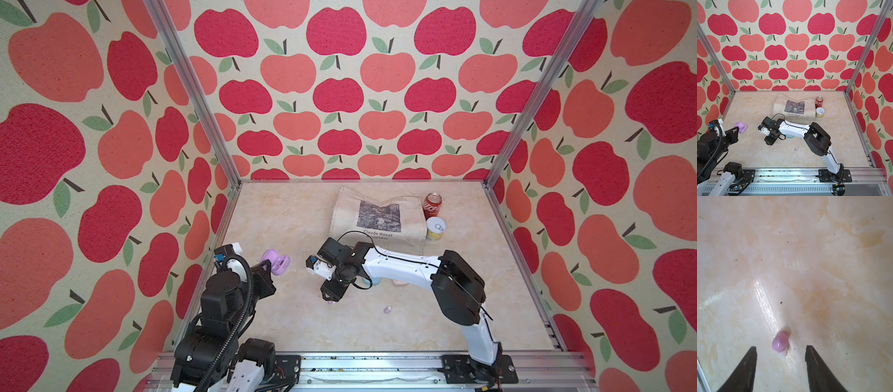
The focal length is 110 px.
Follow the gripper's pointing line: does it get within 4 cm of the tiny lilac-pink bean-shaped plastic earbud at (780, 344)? yes
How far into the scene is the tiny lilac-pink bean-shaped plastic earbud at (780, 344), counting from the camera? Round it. 12 cm
